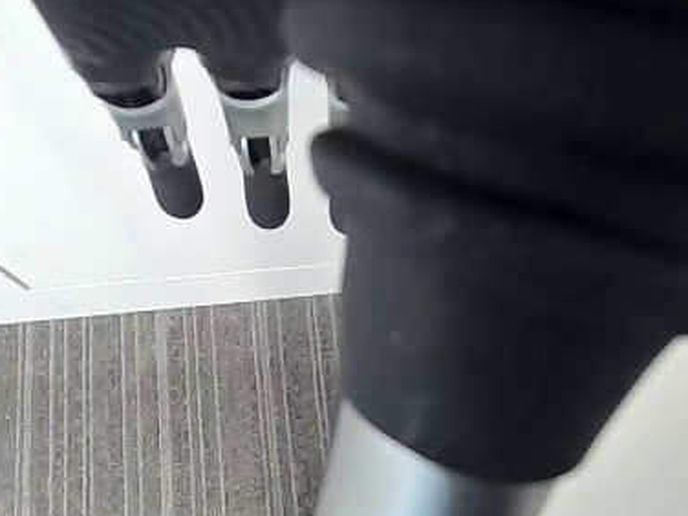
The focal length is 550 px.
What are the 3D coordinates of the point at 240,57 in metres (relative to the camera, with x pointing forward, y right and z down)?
(0.109, -0.020, -0.039)

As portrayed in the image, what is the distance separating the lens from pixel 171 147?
152 mm

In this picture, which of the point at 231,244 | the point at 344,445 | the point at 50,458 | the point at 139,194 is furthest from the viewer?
the point at 50,458

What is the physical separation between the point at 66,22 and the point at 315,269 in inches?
20.01

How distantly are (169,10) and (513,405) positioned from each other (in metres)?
0.080

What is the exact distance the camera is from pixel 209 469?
61.4 centimetres

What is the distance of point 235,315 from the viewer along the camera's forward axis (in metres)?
0.674

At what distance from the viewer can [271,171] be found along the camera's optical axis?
6.85 inches

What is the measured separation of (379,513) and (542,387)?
1.10 inches

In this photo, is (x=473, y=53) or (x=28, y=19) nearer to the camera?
(x=473, y=53)

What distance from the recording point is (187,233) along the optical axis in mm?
493

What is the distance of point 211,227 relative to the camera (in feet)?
1.620

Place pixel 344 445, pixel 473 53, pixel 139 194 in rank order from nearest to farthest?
pixel 473 53 < pixel 344 445 < pixel 139 194

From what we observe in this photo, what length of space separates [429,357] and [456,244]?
0.015 metres

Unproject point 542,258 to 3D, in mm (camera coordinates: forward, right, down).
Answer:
(58, 21, 0)

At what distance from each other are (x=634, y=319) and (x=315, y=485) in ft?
1.988

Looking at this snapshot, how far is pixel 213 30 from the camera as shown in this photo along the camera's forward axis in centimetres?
9.7

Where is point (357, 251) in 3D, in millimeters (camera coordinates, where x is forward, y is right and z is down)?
(71, 2, -1)

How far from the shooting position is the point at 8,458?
612 millimetres

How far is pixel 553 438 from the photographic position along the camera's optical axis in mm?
65

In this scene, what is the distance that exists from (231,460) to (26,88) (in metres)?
0.450

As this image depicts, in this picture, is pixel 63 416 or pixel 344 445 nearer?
pixel 344 445
